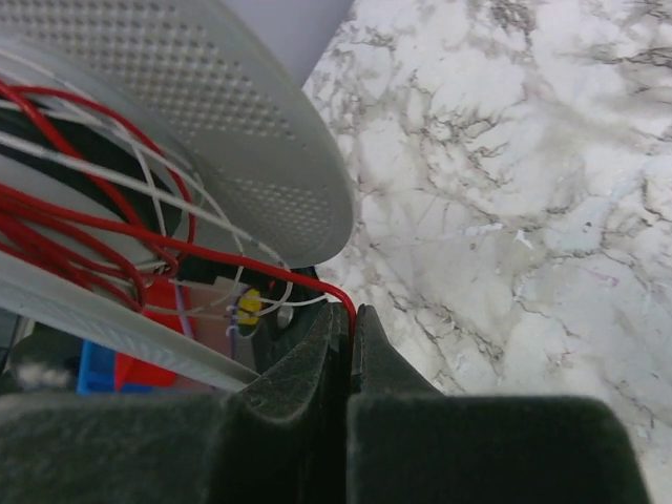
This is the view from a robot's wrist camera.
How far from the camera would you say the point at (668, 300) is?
211 mm.
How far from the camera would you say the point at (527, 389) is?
257 mm.
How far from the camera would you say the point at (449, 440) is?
31 mm.
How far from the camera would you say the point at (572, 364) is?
240 mm.
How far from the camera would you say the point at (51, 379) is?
722 mm.
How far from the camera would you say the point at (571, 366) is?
240 mm.
